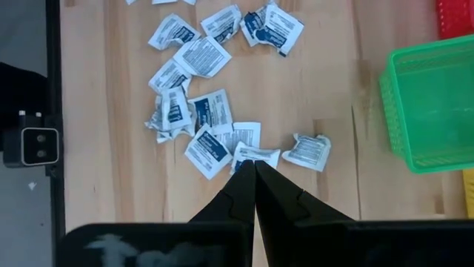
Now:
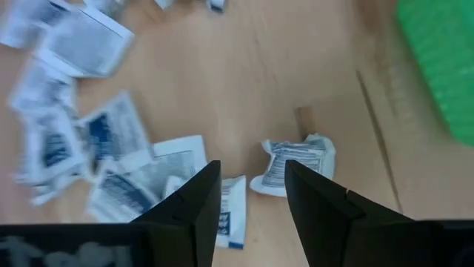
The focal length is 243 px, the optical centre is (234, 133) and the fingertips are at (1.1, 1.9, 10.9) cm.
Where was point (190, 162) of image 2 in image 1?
[251, 136]
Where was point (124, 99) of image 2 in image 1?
[221, 94]
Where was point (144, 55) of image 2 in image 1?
[235, 70]
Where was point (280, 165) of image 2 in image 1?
[300, 147]
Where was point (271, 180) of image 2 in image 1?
[294, 154]
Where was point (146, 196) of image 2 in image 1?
[223, 149]
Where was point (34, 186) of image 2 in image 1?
[160, 131]
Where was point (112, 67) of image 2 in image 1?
[214, 73]
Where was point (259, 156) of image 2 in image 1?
[290, 140]
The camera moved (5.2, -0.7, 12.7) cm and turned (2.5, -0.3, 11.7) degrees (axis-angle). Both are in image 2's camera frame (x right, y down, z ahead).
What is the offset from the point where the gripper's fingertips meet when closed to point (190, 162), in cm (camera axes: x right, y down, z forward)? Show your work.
Match in image 1: (251, 136)
Lens distortion: small
Corrected for the turn = (251, 136) rotated by (-2.5, 0.3, -11.7) degrees = (254, 143)
Disparity in x = 254 - 190 = 64 px
Pixels from centre = 254 - 234 = 20 px
Depth = (focal length * move right - pixels from centre * move ahead) / disparity = (243 * 5.2 - 20 * 12.7) / 64 = (1263.6 - 254) / 64 = 1009.6 / 64 = 15.8 cm
Right of the camera = (x - centre x) * depth / focal length = (190 - 234) * 15.8 / 243 = -2.9 cm
Down from the camera = (y - centre y) * depth / focal length = (162 - 133) * 15.8 / 243 = 1.9 cm
Offset = (right, down, depth) - fingertips = (-2.9, 1.9, 15.8) - (1.1, 1.9, 10.9) = (-4.0, 0.0, 4.9) cm
Between the fingers? no
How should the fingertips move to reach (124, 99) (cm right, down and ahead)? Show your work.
Match in image 1: (221, 94)
Lens distortion: small
Corrected for the turn = (221, 94) rotated by (-2.5, 0.3, -11.7) degrees = (216, 108)
Disparity in x = 216 - 124 = 92 px
Pixels from centre = 216 - 234 = -18 px
Depth = (focal length * move right - pixels from centre * move ahead) / disparity = (243 * 5.2 - (-18) * 12.7) / 92 = (1263.6 - (-228.6)) / 92 = 1492.2 / 92 = 16.2 cm
Right of the camera = (x - centre x) * depth / focal length = (124 - 234) * 16.2 / 243 = -7.3 cm
Down from the camera = (y - centre y) * depth / focal length = (99 - 133) * 16.2 / 243 = -2.3 cm
Offset = (right, down, depth) - fingertips = (-7.3, -2.3, 16.2) - (1.1, 1.9, 10.9) = (-8.4, -4.2, 5.3) cm
Between the fingers? no
